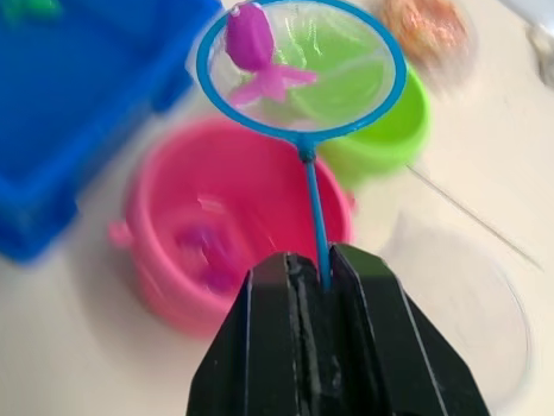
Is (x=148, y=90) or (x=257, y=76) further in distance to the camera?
(x=148, y=90)

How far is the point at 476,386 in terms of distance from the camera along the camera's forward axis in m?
0.060

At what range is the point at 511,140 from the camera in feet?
1.613

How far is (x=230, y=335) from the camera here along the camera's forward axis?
0.067 meters

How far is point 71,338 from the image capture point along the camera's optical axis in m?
0.261

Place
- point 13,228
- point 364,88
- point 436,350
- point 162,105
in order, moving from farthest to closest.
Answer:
point 162,105 > point 13,228 > point 364,88 > point 436,350

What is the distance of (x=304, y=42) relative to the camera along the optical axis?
0.607 feet

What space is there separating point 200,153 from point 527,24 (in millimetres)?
557

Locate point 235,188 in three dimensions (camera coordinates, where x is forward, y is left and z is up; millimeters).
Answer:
(296, 26, 12)

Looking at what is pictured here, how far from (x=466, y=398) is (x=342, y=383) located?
0.63 inches

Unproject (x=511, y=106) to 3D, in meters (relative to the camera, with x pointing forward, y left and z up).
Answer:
(0.517, -0.262, 0.113)

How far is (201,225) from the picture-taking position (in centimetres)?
29.4

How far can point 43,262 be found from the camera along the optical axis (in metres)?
0.271

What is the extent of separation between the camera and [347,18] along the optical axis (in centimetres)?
19.4

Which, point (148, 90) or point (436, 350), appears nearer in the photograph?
point (436, 350)

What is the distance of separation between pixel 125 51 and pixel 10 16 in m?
0.079

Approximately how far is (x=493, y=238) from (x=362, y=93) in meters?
0.304

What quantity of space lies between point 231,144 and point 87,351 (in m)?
0.143

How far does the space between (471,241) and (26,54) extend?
1.233 feet

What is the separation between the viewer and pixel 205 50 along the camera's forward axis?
173mm

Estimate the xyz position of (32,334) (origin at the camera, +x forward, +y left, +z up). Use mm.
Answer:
(255, 135, -70)

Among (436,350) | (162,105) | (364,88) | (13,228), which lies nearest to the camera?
(436,350)

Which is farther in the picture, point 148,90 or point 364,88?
point 148,90
